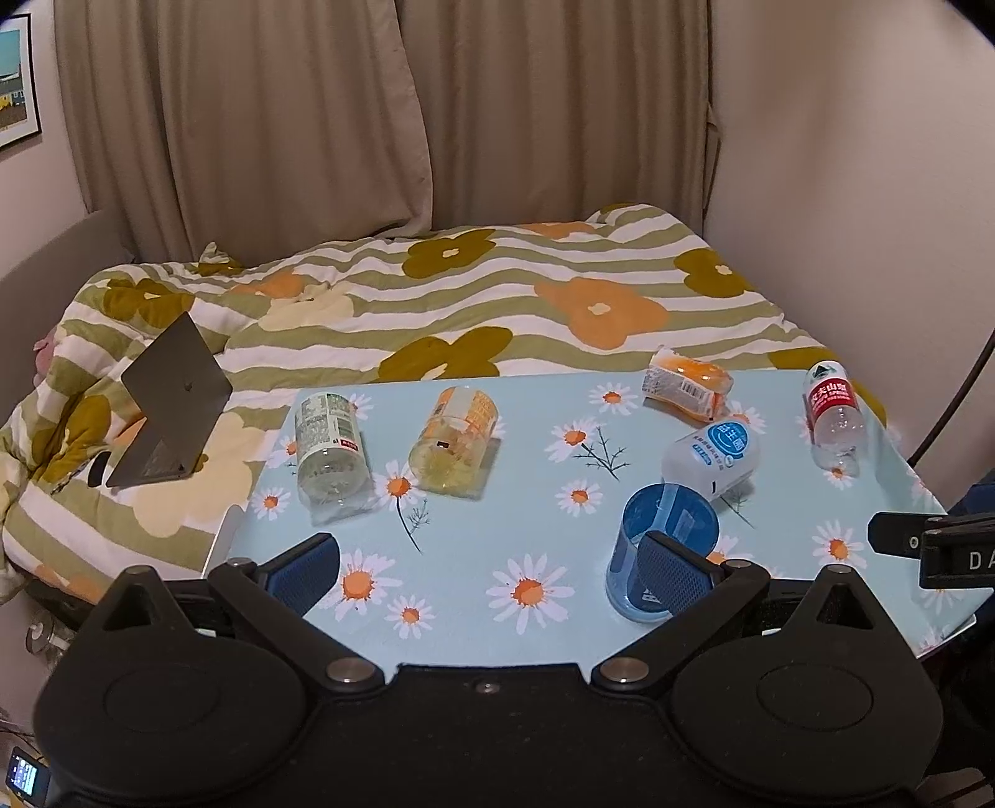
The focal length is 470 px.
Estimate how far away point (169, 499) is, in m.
0.643
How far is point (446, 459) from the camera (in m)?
0.373
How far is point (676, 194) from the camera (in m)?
1.389
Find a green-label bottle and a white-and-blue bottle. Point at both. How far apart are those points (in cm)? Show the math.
Green-label bottle: at (328, 454), depth ≈ 37.0 cm
White-and-blue bottle: at (711, 457), depth ≈ 34.1 cm
Gap in the image plane ≈ 31.1 cm
Depth gap = 37.0 − 34.1 = 2.9 cm
Total distance = √(gap in the image plane² + depth gap²) = √(31.1² + 2.9²) = 31.2 cm
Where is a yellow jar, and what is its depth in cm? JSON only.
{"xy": [454, 444], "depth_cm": 37.2}
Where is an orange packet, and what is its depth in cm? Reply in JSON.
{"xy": [685, 379], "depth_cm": 43.0}
